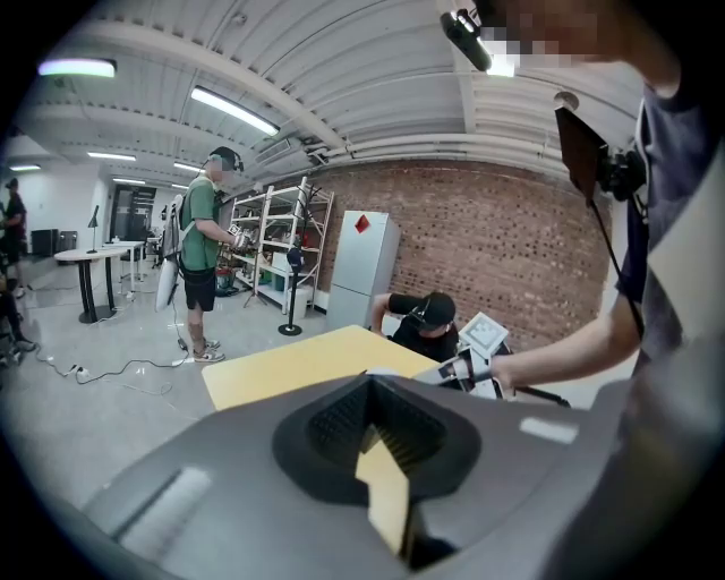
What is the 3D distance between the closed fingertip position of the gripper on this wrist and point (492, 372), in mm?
250

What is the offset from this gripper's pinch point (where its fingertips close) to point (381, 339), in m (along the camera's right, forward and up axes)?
(0.054, 0.586, -0.149)

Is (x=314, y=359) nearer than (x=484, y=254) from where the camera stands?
Yes

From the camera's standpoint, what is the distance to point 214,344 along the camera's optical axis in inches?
49.78

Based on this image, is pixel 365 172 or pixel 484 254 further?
pixel 365 172

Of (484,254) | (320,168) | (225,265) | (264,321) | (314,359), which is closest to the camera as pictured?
(314,359)

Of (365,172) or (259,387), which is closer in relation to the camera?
(259,387)

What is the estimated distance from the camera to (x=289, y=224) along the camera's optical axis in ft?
9.419

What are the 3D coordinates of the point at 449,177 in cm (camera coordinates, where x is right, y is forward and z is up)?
(100.1, 172.9, 137.8)

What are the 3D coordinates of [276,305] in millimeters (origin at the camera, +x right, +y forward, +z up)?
(-1471, 2623, -238)

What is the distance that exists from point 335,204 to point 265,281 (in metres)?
2.000

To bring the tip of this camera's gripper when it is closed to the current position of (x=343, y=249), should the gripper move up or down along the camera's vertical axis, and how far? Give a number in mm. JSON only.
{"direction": "up", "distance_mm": 500}

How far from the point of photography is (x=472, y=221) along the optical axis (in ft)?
5.461

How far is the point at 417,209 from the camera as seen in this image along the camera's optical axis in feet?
6.442

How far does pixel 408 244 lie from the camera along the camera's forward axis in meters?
2.065

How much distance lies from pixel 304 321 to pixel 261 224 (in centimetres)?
185.2

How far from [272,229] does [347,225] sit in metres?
2.133

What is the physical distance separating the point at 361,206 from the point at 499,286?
205.9 centimetres

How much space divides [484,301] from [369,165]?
7.964ft

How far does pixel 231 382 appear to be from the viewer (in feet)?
0.933

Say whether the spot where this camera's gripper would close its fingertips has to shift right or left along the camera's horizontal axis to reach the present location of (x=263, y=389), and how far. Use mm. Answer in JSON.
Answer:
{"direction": "left", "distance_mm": 227}

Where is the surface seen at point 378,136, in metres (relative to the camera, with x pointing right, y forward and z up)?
(0.185, 2.006, 2.275)

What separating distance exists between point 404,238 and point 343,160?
5.061ft

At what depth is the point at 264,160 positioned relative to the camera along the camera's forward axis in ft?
8.156

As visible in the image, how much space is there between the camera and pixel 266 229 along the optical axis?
3.056 meters

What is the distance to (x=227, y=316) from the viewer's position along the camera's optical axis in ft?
6.071

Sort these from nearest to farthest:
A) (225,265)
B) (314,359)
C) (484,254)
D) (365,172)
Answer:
(314,359) < (484,254) < (365,172) < (225,265)
